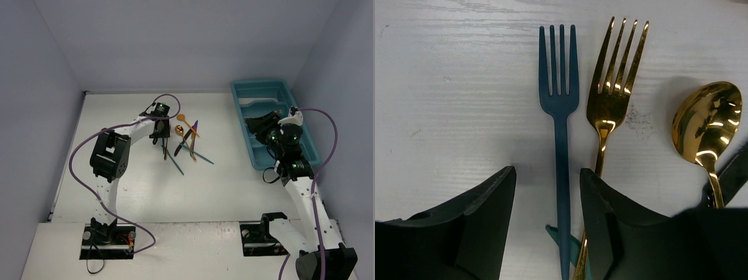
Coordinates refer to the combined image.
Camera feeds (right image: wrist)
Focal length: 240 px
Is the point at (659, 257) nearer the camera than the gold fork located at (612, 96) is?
yes
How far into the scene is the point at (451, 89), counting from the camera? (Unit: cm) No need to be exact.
13 centimetres
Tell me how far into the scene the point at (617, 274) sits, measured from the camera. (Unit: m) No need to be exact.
0.07 metres
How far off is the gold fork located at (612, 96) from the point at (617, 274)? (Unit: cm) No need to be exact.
9 centimetres
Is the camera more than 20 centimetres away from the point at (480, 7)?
no
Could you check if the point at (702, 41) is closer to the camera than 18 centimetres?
yes
